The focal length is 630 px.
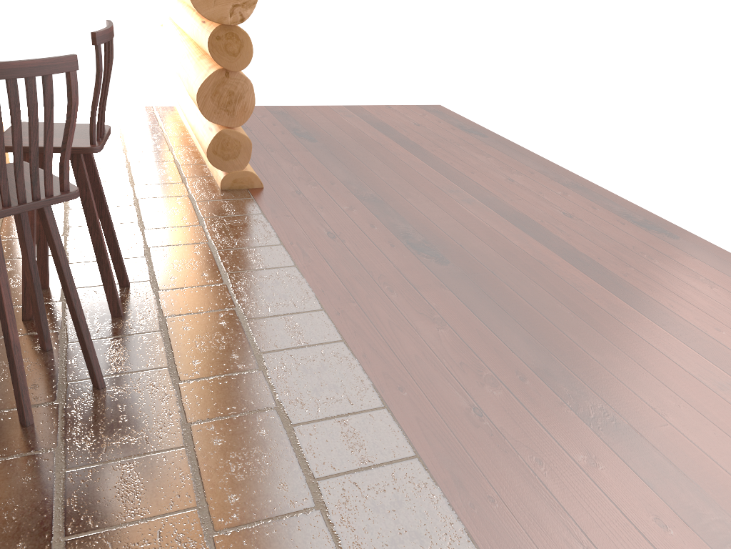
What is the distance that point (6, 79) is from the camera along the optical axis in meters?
1.87

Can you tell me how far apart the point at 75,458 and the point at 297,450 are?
31.1 inches

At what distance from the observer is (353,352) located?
300 centimetres

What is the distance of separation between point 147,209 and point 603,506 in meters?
3.34

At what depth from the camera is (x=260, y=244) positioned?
397 centimetres

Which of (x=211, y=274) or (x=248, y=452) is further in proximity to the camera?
(x=211, y=274)

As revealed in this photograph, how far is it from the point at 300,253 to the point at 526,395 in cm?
169

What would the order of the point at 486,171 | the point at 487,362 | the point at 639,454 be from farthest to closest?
the point at 486,171, the point at 487,362, the point at 639,454

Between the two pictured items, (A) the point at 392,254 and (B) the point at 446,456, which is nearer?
(B) the point at 446,456

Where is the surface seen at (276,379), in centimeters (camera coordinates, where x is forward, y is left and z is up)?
(276, 39, -46)

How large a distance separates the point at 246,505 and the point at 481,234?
2768 mm

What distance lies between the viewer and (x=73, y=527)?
201cm

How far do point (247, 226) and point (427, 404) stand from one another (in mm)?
2021

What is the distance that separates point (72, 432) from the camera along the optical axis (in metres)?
2.38

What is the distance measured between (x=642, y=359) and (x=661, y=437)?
1.95ft

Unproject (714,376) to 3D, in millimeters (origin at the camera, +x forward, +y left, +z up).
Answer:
(3075, -1694, -494)

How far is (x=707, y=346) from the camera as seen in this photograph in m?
3.32

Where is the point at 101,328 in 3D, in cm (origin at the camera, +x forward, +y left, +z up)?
(300, 125, -26)

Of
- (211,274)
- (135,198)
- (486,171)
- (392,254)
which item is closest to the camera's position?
(211,274)

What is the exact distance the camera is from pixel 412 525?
2.12 meters

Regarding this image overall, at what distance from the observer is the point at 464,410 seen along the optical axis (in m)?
2.68

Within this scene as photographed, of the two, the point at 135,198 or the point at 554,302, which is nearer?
the point at 554,302

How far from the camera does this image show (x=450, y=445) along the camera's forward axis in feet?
8.15
